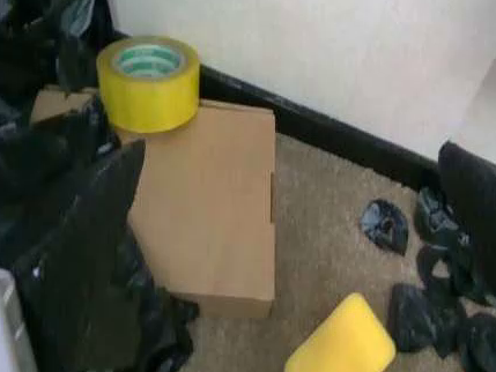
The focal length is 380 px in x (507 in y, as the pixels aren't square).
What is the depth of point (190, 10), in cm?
46.0
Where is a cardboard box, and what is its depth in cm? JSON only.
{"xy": [211, 192], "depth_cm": 43.1}
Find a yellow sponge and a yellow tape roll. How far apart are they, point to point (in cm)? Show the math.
Yellow sponge: at (340, 363), depth ≈ 40.2 cm
Yellow tape roll: at (148, 82), depth ≈ 41.0 cm
Offset in the image plane ≈ 30.8 cm
Depth offset = 41.0 - 40.2 = 0.8 cm
Total distance = sqrt(offset in the image plane^2 + depth offset^2) = sqrt(30.8^2 + 0.8^2) = 30.8 cm
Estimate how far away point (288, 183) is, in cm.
51.2
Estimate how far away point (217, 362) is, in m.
0.410
